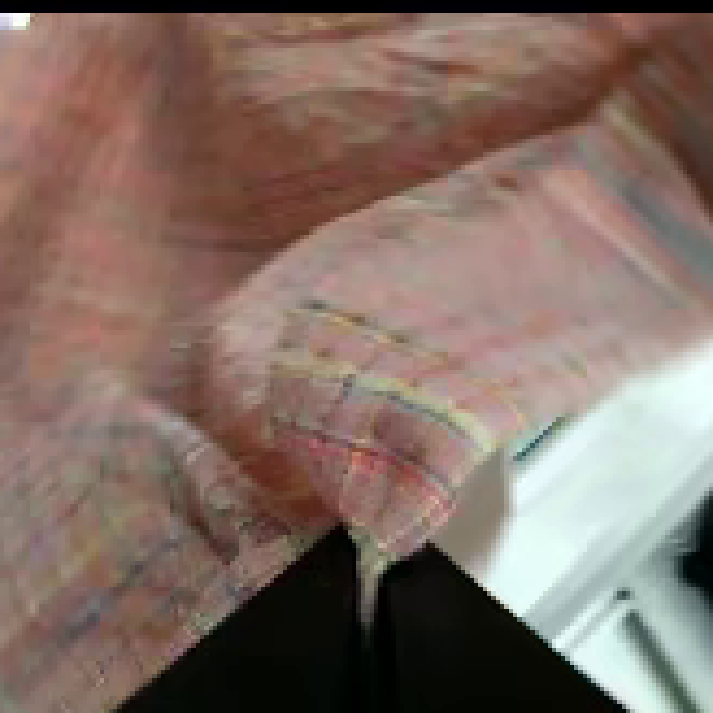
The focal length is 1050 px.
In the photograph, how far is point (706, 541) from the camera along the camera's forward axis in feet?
2.016

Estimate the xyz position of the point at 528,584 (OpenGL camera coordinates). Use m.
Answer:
(0.093, -0.123, -0.560)

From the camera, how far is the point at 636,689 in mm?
582

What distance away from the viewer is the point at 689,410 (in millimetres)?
629

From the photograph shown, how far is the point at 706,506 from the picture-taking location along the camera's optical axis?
62.4 centimetres

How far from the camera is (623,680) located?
1.898ft

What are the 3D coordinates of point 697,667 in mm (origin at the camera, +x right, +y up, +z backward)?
(199, -181, -604)

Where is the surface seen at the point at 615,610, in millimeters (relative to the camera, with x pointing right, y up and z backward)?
(145, -143, -582)

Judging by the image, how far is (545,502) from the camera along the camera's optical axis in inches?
22.64

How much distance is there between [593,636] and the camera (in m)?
0.574

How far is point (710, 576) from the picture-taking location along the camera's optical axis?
0.609m

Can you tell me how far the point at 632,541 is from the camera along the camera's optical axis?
59.6 centimetres

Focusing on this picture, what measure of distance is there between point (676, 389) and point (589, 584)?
0.133m
